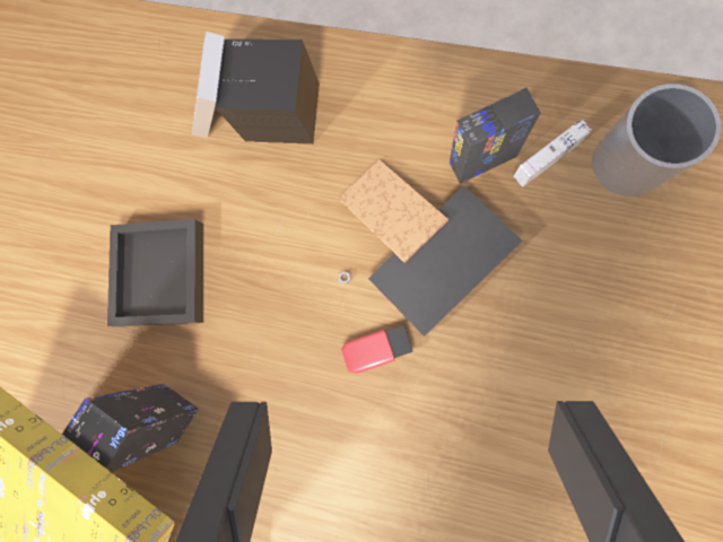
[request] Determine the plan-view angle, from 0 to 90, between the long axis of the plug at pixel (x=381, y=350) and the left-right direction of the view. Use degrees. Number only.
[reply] 19
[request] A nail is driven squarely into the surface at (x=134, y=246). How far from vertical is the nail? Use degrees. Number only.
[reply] 0
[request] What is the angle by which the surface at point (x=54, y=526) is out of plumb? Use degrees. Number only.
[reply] 57
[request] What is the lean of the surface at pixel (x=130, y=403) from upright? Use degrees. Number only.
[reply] 0
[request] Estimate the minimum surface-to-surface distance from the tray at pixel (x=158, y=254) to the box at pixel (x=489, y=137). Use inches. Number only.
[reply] 9.1
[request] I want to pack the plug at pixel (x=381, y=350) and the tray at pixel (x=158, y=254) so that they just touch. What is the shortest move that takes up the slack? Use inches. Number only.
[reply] 5.1
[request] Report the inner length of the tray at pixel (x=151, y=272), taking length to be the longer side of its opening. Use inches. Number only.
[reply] 3.0
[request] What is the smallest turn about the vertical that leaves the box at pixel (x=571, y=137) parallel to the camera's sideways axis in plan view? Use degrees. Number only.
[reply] 37
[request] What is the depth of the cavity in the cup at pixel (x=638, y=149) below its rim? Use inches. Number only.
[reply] 2.8
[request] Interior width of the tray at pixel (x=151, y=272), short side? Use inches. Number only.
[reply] 2.6
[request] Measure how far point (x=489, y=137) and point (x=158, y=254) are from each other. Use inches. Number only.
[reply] 12.1
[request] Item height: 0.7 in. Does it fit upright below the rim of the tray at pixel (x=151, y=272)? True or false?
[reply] false
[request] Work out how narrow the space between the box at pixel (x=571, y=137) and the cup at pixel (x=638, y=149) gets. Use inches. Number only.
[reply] 0.5
